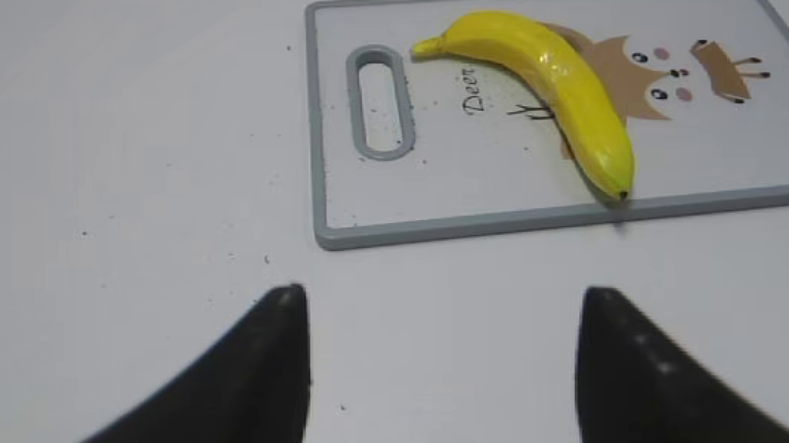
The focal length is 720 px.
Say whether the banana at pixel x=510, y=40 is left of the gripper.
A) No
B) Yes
A
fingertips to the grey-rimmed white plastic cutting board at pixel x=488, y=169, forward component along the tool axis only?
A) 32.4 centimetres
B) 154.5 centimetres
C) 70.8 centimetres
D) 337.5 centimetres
A
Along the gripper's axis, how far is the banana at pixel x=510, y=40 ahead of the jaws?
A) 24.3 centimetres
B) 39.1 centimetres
B
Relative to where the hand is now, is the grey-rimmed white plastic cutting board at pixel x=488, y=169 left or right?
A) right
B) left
A
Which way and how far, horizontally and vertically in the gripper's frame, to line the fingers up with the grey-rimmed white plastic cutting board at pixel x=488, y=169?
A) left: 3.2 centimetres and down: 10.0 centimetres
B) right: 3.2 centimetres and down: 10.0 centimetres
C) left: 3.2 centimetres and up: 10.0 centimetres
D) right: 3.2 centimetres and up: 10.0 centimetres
B
